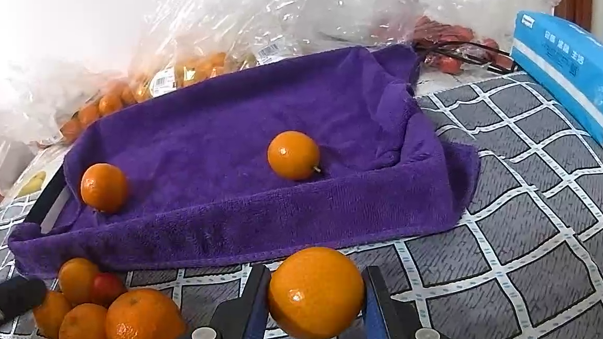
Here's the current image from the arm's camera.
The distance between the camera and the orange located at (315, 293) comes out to 9.7 centimeters.
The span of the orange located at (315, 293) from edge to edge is 3.3 centimeters.
